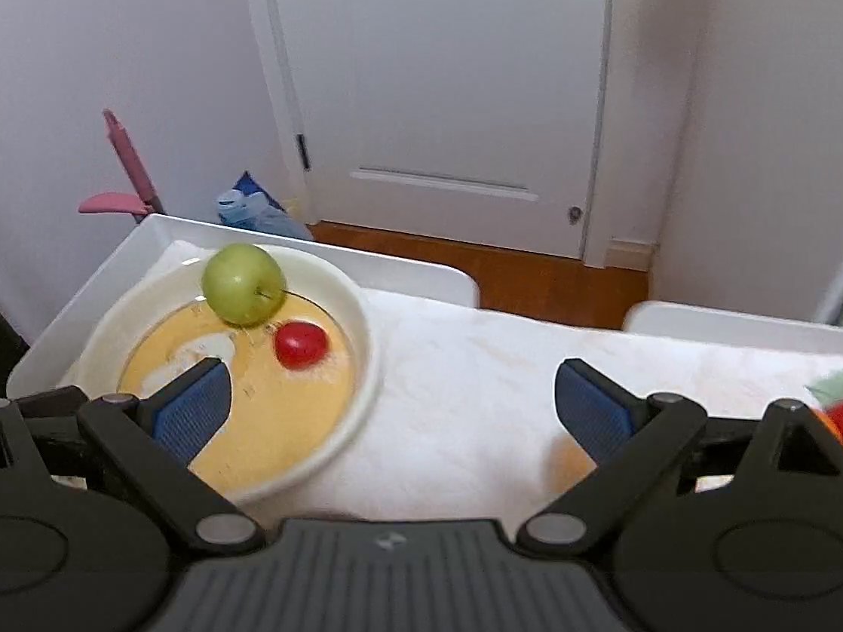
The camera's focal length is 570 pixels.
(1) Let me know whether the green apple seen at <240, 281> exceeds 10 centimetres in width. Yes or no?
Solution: No.
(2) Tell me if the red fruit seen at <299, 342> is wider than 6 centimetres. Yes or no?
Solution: No.
